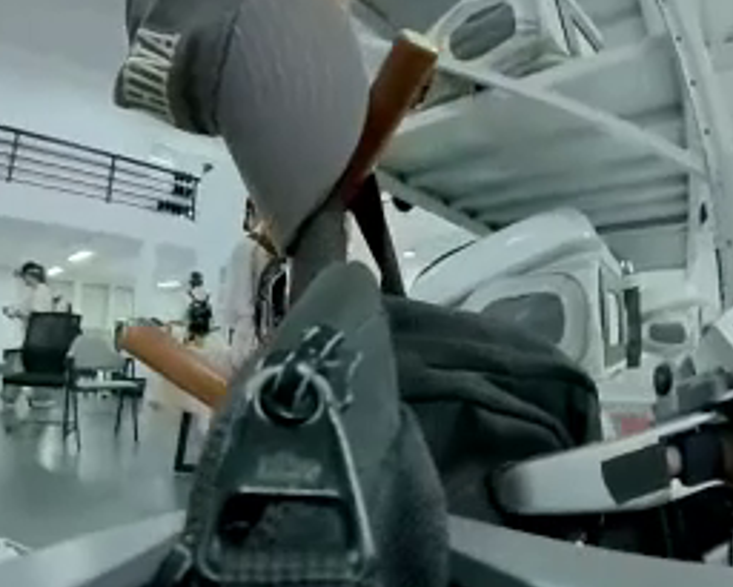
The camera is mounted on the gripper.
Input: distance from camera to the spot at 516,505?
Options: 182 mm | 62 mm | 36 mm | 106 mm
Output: 182 mm
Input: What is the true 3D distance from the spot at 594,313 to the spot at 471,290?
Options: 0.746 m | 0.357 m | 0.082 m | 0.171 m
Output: 0.171 m
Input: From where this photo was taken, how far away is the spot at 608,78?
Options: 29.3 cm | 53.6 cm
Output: 53.6 cm
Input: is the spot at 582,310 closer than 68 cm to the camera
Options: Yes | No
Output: Yes
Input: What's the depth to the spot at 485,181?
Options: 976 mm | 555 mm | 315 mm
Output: 976 mm
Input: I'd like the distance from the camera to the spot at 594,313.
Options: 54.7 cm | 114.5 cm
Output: 54.7 cm
